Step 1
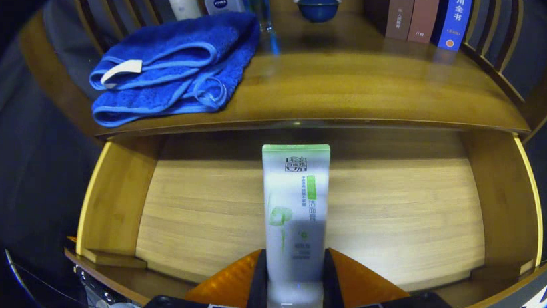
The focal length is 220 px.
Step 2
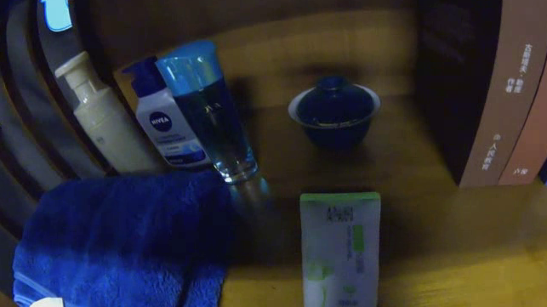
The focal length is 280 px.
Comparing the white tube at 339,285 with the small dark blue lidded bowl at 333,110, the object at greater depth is the small dark blue lidded bowl.
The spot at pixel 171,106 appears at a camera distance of 22.5 cm.
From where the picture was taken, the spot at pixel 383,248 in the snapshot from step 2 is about 15.9 cm away.
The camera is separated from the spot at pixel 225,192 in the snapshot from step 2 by 20.9 cm.
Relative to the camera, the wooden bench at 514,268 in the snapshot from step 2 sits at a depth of 11.2 cm.
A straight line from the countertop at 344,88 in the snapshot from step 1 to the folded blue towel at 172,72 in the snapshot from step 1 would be 15.9 cm long.
